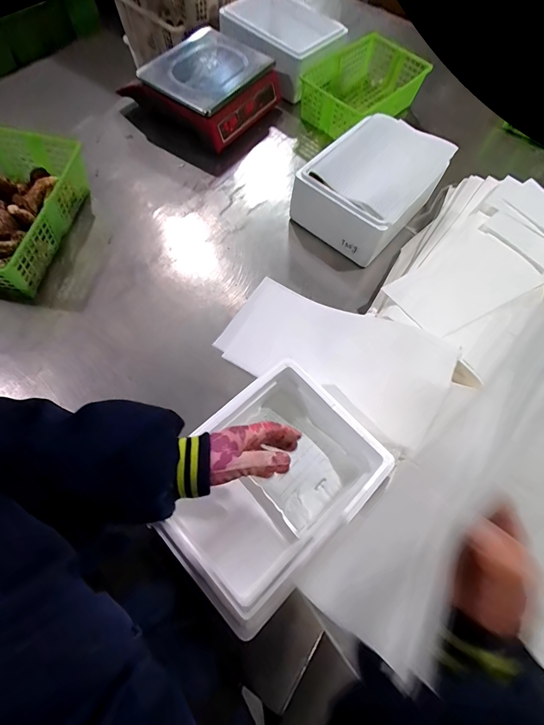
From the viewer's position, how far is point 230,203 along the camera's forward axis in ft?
2.796

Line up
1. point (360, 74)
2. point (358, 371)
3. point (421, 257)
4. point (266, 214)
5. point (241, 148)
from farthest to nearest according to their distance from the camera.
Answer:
point (360, 74), point (241, 148), point (266, 214), point (421, 257), point (358, 371)

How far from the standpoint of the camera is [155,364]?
0.675 m

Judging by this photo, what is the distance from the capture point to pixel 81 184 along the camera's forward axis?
0.781 meters

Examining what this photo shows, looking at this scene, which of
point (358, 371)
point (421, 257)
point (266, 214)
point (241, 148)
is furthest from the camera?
point (241, 148)

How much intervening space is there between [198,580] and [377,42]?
54.90 inches

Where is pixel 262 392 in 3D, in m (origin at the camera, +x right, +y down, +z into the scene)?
(-0.016, 0.047, 0.543)

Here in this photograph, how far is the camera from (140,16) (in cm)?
125.1

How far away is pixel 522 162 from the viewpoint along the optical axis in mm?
1023

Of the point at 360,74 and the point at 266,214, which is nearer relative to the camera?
the point at 266,214

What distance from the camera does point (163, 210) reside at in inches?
32.66

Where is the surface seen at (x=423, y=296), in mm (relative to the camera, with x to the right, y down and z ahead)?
(302, -132, 688)

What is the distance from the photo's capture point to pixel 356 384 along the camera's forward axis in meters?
0.670

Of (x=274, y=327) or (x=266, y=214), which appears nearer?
(x=274, y=327)

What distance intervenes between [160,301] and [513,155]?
1116 millimetres

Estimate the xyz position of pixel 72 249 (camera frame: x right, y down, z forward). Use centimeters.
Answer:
(-44.7, -25.4, 77.4)

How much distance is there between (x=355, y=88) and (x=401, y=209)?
650 mm

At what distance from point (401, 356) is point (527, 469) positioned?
1.146 ft

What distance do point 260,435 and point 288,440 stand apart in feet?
0.151

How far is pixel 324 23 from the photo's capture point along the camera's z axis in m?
1.092

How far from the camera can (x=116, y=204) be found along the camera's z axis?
0.819 m

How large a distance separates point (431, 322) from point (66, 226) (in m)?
0.807

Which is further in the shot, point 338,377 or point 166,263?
point 166,263
